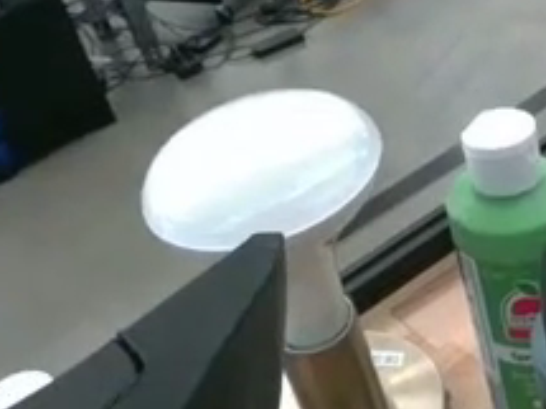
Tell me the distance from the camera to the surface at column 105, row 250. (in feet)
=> The surface at column 105, row 250 sits about 7.2 ft away.
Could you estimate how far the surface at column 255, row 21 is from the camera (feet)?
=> The depth is 10.3 ft.
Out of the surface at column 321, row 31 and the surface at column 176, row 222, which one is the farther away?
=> That would be the surface at column 321, row 31.
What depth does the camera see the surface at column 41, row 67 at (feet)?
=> 8.5 ft or so.
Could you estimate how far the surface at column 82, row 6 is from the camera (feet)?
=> Approximately 9.9 ft.
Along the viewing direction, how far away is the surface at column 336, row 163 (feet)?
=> Roughly 1.0 ft from the viewpoint.
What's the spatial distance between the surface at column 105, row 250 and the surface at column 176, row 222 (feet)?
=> 6.4 ft
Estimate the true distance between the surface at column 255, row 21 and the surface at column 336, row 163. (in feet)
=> It's about 9.6 ft.
